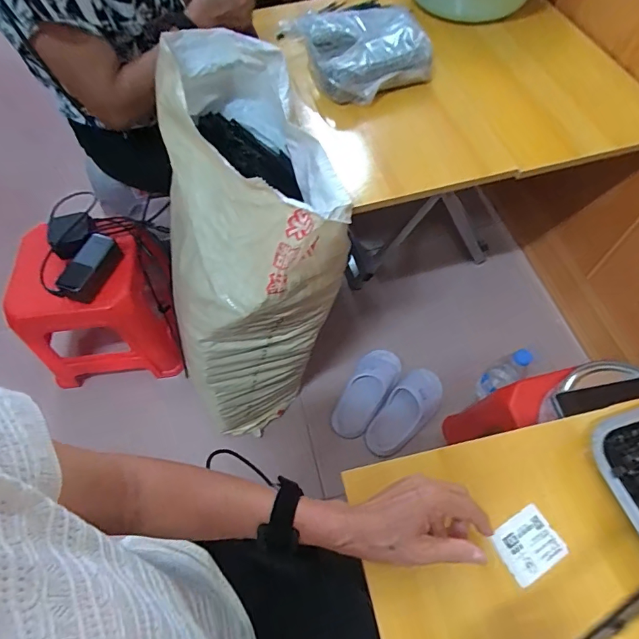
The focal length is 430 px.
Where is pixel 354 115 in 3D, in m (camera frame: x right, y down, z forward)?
(0.062, -0.365, 0.773)

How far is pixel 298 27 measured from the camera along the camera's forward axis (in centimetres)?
85.1

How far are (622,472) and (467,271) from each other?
85.1 cm

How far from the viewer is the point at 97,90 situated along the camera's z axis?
2.192 feet

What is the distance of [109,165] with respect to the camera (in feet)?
2.818

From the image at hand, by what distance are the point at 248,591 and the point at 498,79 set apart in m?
1.016

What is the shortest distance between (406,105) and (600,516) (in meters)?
0.695

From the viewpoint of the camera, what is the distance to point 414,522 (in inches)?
14.17

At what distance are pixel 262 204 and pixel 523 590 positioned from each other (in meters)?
0.470

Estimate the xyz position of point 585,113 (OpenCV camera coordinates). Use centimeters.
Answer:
(51.9, -40.0, 84.2)

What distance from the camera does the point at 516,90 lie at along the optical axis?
2.946ft

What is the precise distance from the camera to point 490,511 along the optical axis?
421mm

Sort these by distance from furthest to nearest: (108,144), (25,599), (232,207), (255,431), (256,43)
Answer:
(255,431), (108,144), (256,43), (232,207), (25,599)

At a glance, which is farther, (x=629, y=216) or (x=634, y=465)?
(x=629, y=216)

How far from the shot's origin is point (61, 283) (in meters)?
0.762

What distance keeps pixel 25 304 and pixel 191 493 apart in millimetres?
613

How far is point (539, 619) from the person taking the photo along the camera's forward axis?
0.377m

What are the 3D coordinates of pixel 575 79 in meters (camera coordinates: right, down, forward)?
(0.497, -0.466, 0.840)

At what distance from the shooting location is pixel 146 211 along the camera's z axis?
98.8cm

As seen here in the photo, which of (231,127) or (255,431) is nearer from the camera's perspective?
(231,127)

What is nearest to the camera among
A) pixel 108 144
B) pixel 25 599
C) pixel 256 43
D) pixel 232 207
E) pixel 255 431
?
pixel 25 599

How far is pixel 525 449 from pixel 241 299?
1.229 ft
